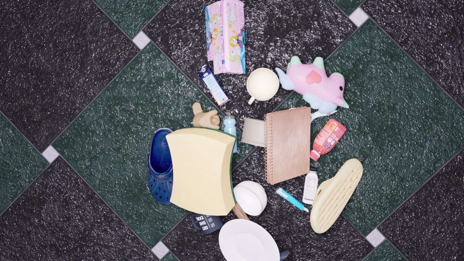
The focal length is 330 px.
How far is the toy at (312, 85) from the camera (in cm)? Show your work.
Edge pixels: (287, 63), (348, 106)
True size across the view ≈ 22.6 cm
Size in pixels = √((348 − 287)² + (106 − 63)²) = 75 px
Distance = focal length × true size ÷ size in pixels = 330 × 22.6 ÷ 75 = 99.4 cm
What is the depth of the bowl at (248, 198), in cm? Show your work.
Edge pixels: (250, 180), (250, 215)
True size across the view ≈ 11.0 cm
Size in pixels = 215 − 180 = 35 px
Distance = focal length × true size ÷ size in pixels = 330 × 11.0 ÷ 35 = 103.7 cm
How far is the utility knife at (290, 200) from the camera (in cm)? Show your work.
Edge pixels: (277, 189), (309, 211)
True size across the view ≈ 12.6 cm
Size in pixels = √((309 − 277)² + (211 − 189)²) = 39 px
Distance = focal length × true size ÷ size in pixels = 330 × 12.6 ÷ 39 = 106.6 cm
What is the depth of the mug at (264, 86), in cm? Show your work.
Edge pixels: (262, 67), (262, 101)
True size across the view ≈ 10.4 cm
Size in pixels = 101 − 67 = 34 px
Distance = focal length × true size ÷ size in pixels = 330 × 10.4 ÷ 34 = 100.9 cm
